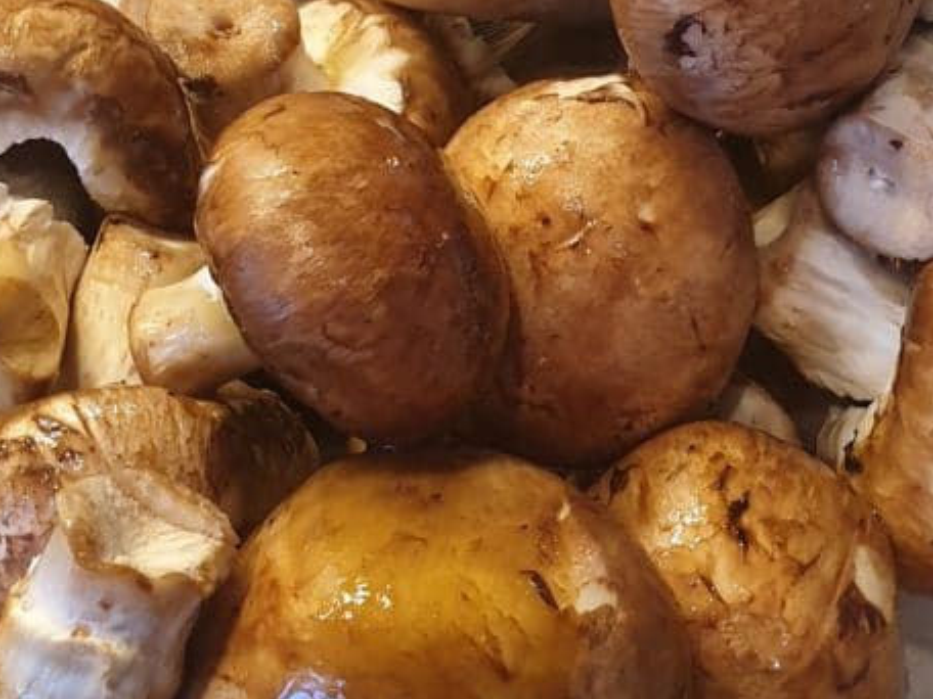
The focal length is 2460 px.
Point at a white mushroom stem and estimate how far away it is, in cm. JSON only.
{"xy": [109, 608], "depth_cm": 30.0}
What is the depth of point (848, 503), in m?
0.335
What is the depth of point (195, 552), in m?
0.307
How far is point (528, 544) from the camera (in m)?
0.309
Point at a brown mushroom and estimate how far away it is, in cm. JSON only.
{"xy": [440, 644], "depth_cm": 29.9}
